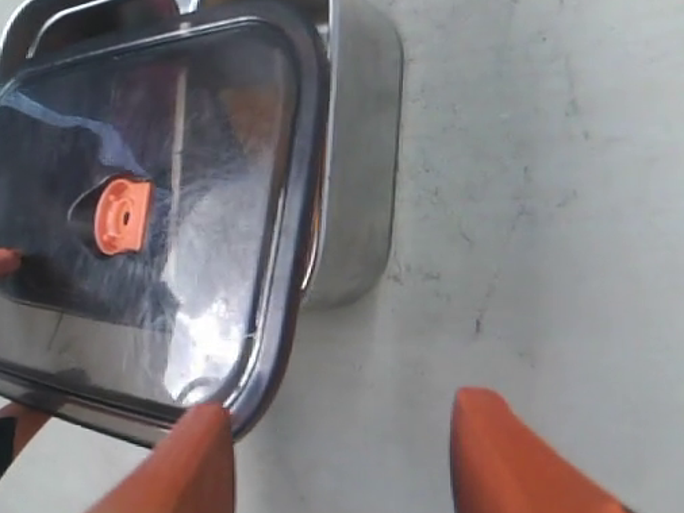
- sideways alignment to the lid at (179, 176) (m): 0.056 left
- claw alignment to the box at (360, 146) (m): 0.008 right and 0.029 up
